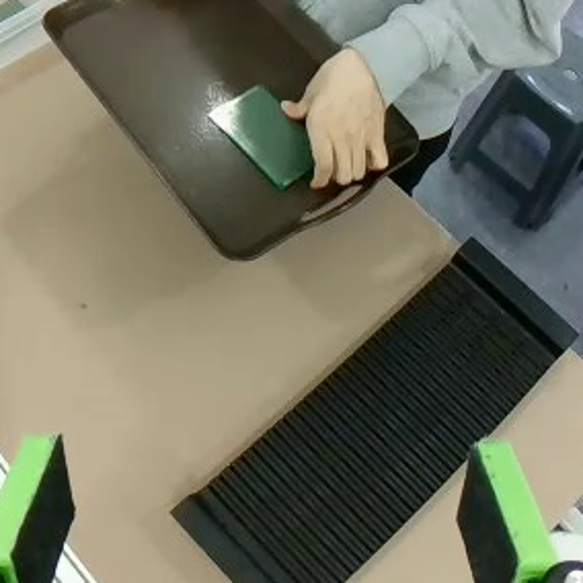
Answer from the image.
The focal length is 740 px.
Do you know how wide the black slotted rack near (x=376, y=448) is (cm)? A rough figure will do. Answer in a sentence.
The black slotted rack near (x=376, y=448) is roughly 18 cm across.
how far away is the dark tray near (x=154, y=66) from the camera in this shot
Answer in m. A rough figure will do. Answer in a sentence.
From where the picture was taken, the dark tray near (x=154, y=66) is about 0.82 m away.
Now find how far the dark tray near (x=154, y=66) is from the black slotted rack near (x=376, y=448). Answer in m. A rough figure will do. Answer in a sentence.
The dark tray near (x=154, y=66) lies at a distance from the black slotted rack near (x=376, y=448) of about 0.50 m.
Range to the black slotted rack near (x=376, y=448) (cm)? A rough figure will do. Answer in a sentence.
In camera coordinates, the black slotted rack near (x=376, y=448) has a depth of 78 cm.
